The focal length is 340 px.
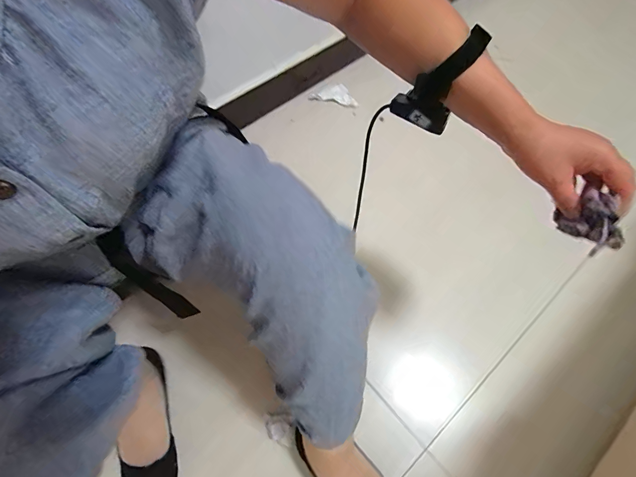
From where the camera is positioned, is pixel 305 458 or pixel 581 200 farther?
pixel 305 458

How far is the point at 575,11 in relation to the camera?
2.924ft

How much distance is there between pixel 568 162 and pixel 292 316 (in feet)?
0.99

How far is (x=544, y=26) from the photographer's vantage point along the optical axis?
0.93 meters

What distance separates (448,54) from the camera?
34.3 centimetres

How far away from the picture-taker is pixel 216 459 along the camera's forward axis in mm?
890

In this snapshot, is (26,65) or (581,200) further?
(581,200)

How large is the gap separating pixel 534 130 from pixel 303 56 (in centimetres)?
61.8

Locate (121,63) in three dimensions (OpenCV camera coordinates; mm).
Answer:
(-110, -98, 190)

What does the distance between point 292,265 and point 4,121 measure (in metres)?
0.19

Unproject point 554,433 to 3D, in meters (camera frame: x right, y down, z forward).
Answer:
(0.409, 0.337, 0.589)

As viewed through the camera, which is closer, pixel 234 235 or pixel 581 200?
pixel 234 235

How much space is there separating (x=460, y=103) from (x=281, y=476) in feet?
3.31

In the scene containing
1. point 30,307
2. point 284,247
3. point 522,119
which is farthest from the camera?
point 522,119

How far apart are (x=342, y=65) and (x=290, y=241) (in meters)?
0.65

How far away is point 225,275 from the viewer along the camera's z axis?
32.7 centimetres

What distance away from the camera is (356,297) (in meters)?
0.31

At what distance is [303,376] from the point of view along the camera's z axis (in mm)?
355

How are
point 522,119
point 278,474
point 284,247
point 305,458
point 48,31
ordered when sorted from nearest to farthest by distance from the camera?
1. point 48,31
2. point 284,247
3. point 522,119
4. point 305,458
5. point 278,474

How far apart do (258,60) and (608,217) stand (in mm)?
609

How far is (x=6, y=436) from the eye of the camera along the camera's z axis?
241mm

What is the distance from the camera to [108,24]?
6.99 inches

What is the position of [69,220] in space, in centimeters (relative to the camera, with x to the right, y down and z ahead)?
(-15.6, -1.1, 21.4)
